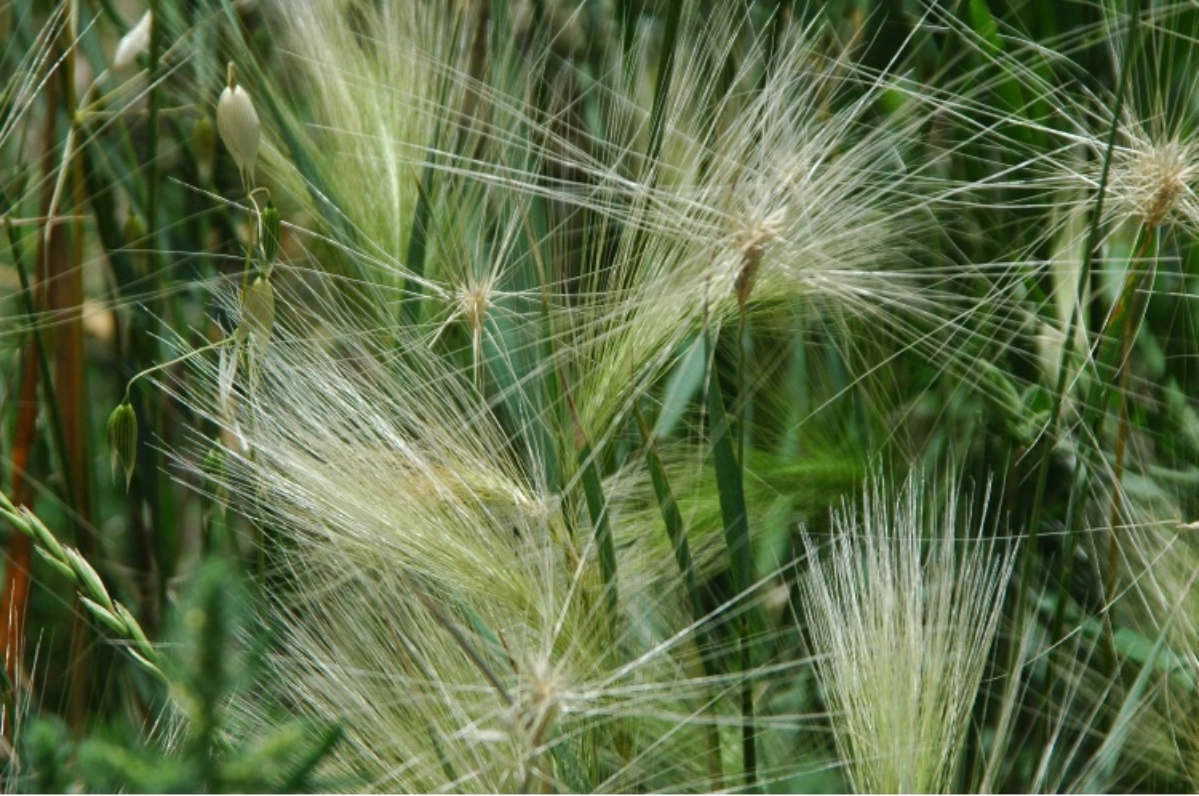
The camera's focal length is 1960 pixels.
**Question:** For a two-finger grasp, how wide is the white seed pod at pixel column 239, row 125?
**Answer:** 0.2in

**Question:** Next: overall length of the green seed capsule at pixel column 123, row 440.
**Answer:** 0.5in

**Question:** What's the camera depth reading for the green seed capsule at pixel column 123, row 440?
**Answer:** 10.8in

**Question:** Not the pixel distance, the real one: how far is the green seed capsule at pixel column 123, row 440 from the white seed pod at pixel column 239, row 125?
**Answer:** 1.9in

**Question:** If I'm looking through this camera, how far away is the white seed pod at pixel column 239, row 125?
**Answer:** 10.3in

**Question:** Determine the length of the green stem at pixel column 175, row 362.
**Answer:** 0.6in

